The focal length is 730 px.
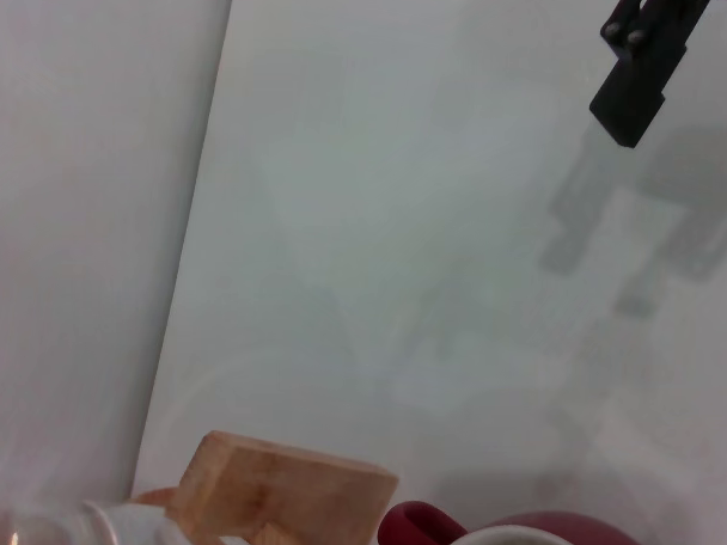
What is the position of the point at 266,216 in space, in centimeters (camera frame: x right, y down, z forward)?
(-5.9, -3.4, 44.1)

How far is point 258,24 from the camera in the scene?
1.623 ft

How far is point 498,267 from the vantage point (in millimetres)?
361

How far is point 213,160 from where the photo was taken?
0.475 meters

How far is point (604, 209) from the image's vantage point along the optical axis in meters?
0.344

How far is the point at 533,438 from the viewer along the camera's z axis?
12.92 inches

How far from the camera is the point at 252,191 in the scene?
1.482 feet

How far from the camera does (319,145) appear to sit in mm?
439

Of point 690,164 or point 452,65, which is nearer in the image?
point 690,164

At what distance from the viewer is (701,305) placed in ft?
1.024

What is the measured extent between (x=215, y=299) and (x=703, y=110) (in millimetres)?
280

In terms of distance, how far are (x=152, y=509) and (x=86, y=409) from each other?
189 mm

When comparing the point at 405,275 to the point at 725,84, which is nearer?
the point at 725,84

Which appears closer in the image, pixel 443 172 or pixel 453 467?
pixel 453 467

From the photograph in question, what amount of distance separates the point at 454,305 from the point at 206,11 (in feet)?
0.930

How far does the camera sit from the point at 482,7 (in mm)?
413

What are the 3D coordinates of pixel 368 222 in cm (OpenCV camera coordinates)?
(0.3, -2.8, 40.5)

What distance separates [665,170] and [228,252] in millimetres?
248

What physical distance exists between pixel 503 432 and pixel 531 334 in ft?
0.155

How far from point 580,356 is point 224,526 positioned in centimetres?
17.3

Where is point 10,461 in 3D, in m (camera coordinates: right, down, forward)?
(-0.181, 0.097, 0.376)
